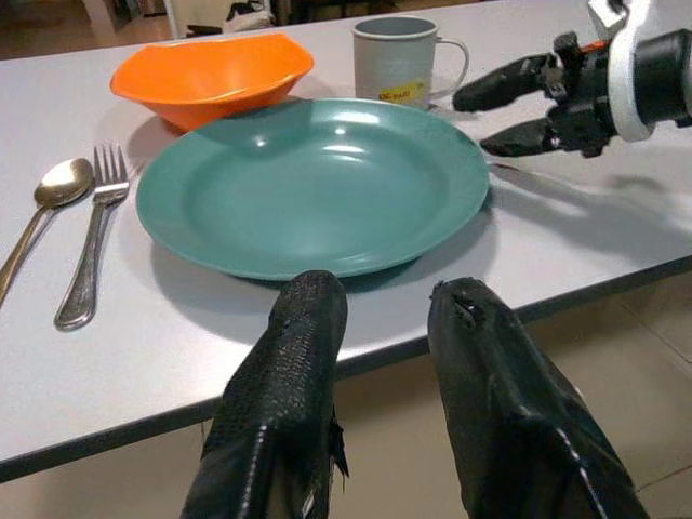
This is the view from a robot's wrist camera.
What's the range from the camera to pixel (604, 116)?
25.8 centimetres.
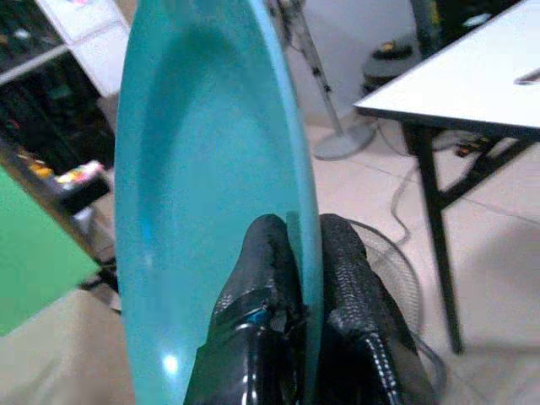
What's the range from the camera to pixel (170, 170)?
17.7 centimetres.
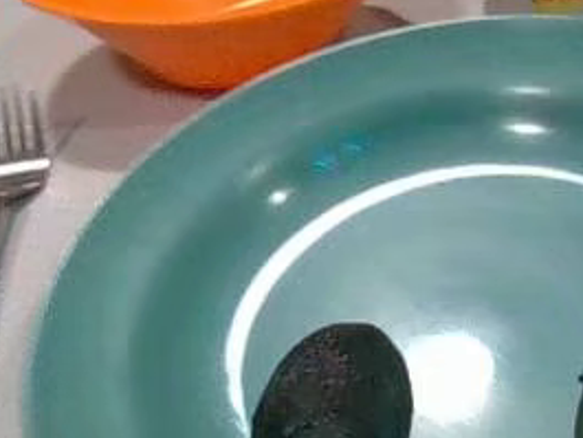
What's the range from the camera to pixel (14, 181)?
36.9 centimetres.
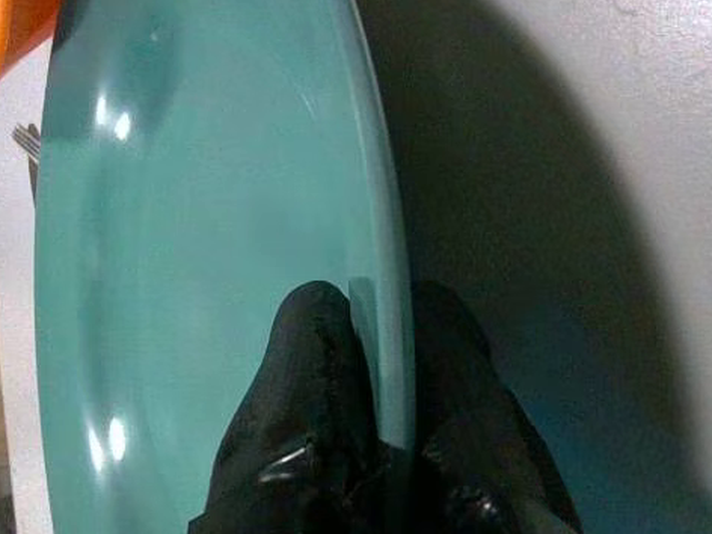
What's the range from the camera to pixel (89, 471)?
20.5 centimetres.
